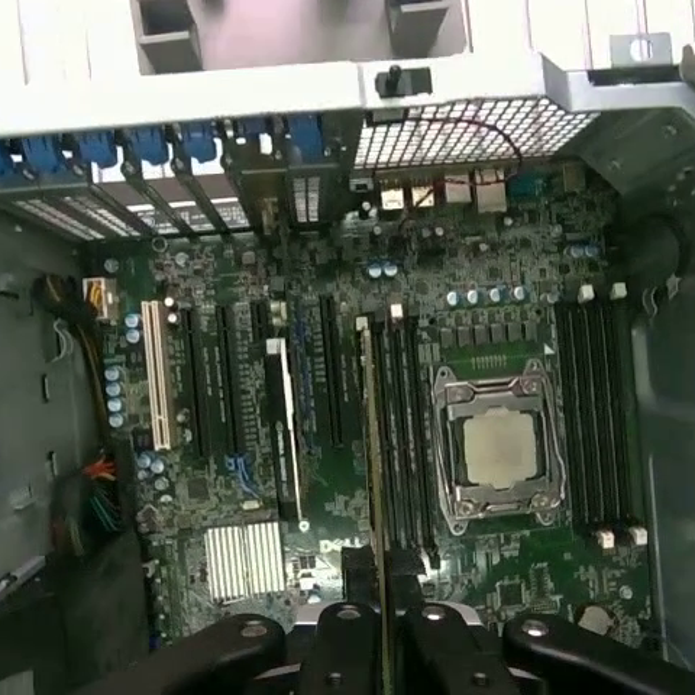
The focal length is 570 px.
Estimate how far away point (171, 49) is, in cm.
32.7
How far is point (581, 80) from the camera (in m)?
0.216
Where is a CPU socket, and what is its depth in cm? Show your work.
Location: (498, 452)
Edges: (489, 380), (505, 514)
Apparent span = √((505 - 489)² + (514 - 380)²) = 135 px
Real span ≈ 8.2 cm
Depth = focal length · real span / apparent span = 570 · 8.2 / 135 = 34.6 cm
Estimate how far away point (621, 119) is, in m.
0.257
